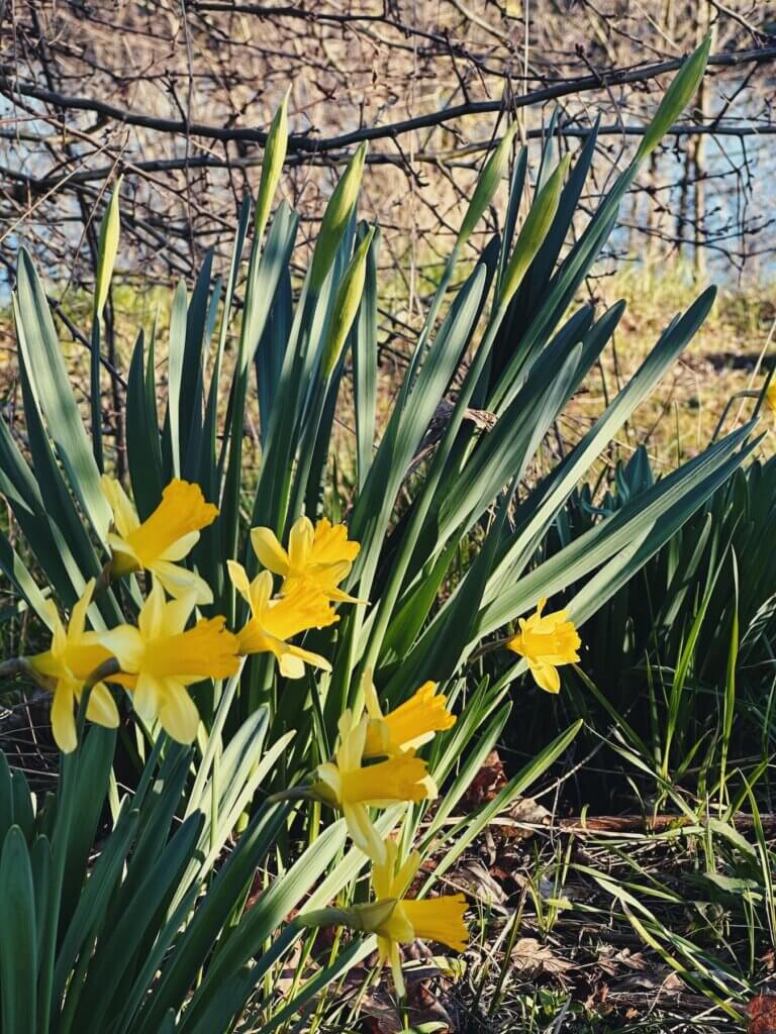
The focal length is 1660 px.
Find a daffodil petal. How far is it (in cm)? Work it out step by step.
Position in the image: (178, 714)
Edge pixels: (169, 680), (186, 742)
Size in pixels = sqrt((186 - 169)^2 + (742 - 680)^2) = 64 px
Real size ≈ 2.6 cm
Distance from the camera = focal length * real size / size in pixels = 1660 * 2.6 / 64 = 67.4 cm
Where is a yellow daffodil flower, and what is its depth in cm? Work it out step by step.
Position in the image: (75, 671)
Edge pixels: (75, 747), (87, 583)
Size in pixels = sqrt((87 - 75)^2 + (747 - 583)^2) = 164 px
Real size ≈ 6.6 cm
Distance from the camera = focal length * real size / size in pixels = 1660 * 6.6 / 164 = 66.8 cm
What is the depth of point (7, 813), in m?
0.784
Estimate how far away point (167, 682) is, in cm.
66.0
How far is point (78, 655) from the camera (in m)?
0.659
